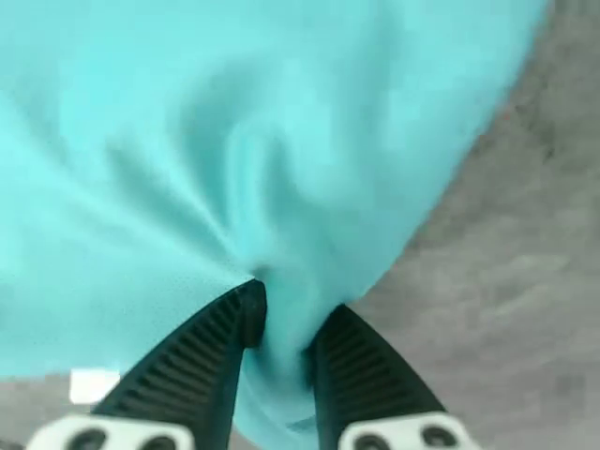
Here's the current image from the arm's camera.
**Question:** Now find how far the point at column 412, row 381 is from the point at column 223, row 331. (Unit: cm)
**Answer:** Roughly 4.6 cm in a straight line.

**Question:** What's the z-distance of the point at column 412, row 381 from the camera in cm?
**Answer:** About 9.0 cm.

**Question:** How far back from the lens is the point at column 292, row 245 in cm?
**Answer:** The camera is 12.4 cm from the point at column 292, row 245.

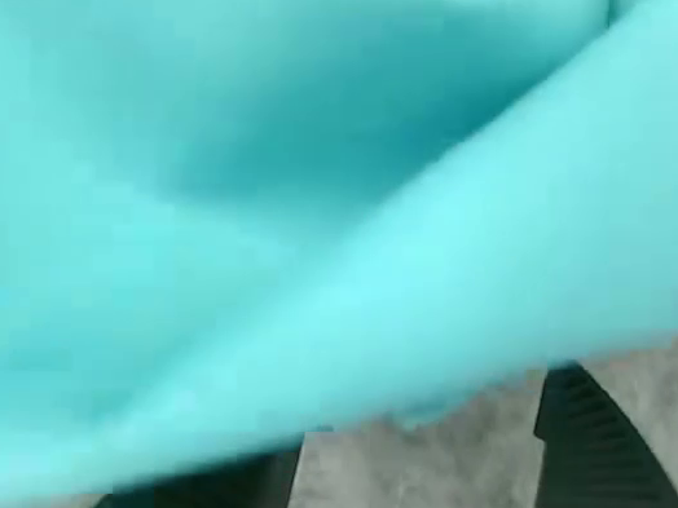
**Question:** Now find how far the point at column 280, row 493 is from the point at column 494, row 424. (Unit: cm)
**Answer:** Roughly 6.4 cm in a straight line.

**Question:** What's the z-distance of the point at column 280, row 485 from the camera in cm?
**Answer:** About 10.0 cm.

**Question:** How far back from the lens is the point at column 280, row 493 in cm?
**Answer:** The camera is 10.0 cm from the point at column 280, row 493.

